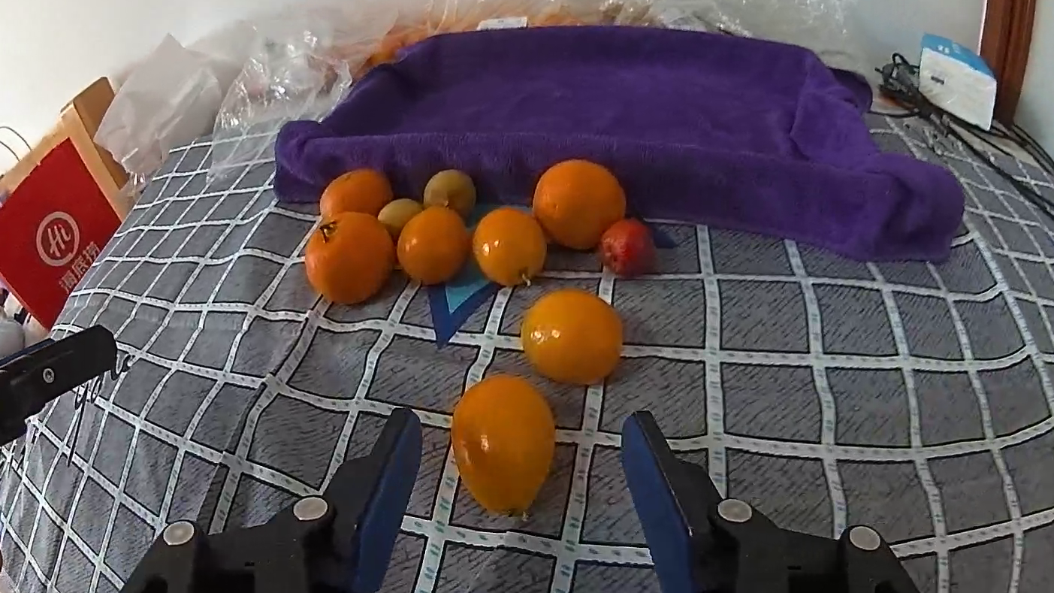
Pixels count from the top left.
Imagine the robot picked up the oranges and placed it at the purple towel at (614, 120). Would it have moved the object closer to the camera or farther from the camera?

farther

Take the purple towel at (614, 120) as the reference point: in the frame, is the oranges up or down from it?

down

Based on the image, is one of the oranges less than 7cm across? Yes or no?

yes

